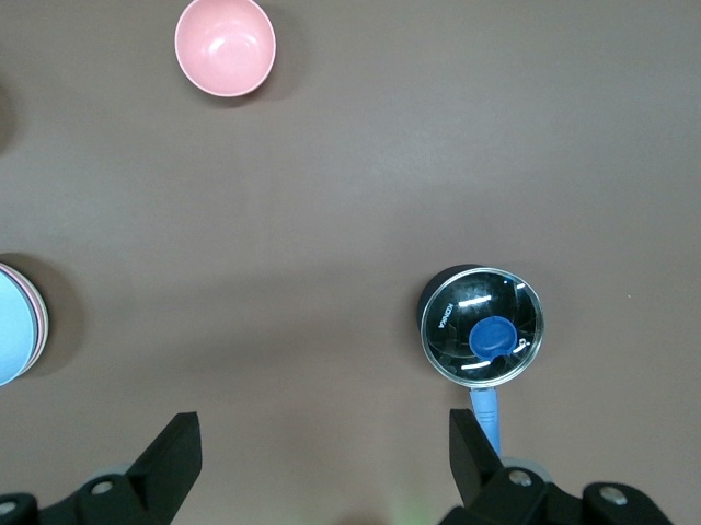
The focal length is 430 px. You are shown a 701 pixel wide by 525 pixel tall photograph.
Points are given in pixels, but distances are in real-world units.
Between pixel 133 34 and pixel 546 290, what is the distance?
28.53 inches

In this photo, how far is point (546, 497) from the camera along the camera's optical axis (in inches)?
3.89

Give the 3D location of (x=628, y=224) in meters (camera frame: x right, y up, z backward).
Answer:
(0.421, 0.061, -0.644)

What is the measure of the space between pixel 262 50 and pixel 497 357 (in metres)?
0.549

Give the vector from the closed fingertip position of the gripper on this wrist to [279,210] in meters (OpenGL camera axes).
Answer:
(-0.100, 0.141, -0.479)

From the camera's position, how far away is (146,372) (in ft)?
2.216

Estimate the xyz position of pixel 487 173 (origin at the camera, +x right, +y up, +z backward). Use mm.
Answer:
(202, 137, -635)

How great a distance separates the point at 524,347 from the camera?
61.0 cm

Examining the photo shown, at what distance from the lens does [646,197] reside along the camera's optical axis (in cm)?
63.8

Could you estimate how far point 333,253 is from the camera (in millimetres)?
652

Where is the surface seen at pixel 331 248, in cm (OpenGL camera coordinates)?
(-3.4, 2.4, -65.1)

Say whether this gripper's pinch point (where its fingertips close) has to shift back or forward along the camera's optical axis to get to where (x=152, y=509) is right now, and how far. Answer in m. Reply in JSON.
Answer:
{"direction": "back", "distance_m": 0.050}

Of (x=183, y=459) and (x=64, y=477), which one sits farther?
(x=64, y=477)

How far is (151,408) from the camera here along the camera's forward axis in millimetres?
684

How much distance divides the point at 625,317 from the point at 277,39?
2.229 ft

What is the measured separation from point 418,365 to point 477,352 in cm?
11.4

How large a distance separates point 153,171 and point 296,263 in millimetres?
254

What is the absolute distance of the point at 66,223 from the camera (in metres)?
0.643

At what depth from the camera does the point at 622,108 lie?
0.620 m

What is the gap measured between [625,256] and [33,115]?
0.920m

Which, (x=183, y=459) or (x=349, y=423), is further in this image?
(x=349, y=423)

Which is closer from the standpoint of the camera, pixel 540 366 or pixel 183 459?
pixel 183 459

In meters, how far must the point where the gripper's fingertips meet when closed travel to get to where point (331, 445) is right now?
0.582

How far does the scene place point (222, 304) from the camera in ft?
2.171

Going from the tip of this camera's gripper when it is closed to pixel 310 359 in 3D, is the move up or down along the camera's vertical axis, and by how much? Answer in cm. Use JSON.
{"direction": "down", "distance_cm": 9.2}
